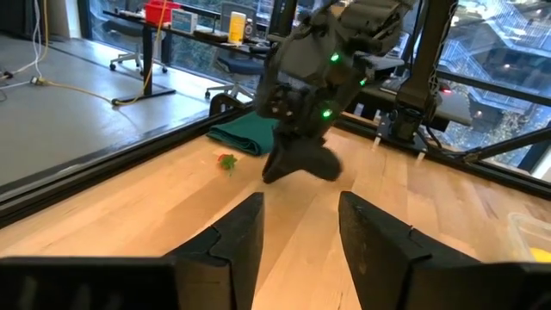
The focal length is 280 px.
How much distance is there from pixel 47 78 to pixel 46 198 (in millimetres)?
3314

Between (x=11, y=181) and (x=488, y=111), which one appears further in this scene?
(x=488, y=111)

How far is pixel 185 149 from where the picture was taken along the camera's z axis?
468 mm

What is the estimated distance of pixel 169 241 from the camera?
0.292 meters

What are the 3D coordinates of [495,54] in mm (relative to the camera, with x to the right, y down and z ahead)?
(2151, -1018, 2727)

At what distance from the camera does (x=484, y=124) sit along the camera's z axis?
299.1cm

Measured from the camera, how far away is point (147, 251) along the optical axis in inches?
10.87

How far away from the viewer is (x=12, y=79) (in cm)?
258.7

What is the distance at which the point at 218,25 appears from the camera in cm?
255.5

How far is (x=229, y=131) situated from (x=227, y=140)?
29 mm

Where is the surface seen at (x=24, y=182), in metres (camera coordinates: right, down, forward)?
(-1.367, 0.132, 1.486)

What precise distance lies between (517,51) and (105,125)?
3.792 metres

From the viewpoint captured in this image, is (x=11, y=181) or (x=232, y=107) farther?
(x=11, y=181)

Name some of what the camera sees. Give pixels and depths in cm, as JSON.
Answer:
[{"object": "red berry", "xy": [227, 161], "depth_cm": 43.9}]

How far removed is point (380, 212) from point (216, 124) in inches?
20.16

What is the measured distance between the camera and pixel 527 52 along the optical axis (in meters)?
2.628

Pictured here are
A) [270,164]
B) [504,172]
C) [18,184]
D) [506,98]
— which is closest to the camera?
[270,164]

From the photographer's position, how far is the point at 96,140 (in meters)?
1.991
